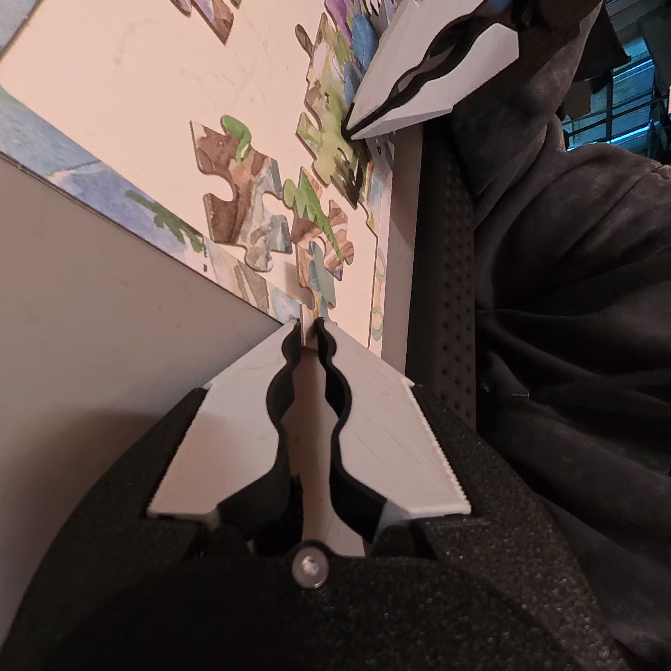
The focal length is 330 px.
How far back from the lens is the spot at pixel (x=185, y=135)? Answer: 124 mm
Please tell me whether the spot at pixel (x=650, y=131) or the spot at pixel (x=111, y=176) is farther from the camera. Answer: the spot at pixel (x=650, y=131)
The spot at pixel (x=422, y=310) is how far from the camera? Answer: 285 mm
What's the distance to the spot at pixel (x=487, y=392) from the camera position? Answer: 395 mm
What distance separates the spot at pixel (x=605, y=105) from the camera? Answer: 5314 mm
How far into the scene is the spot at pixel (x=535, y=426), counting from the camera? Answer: 357 mm
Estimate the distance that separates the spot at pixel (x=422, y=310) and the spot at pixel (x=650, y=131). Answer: 7159 mm
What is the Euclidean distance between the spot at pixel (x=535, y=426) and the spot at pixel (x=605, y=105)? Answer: 7085 mm
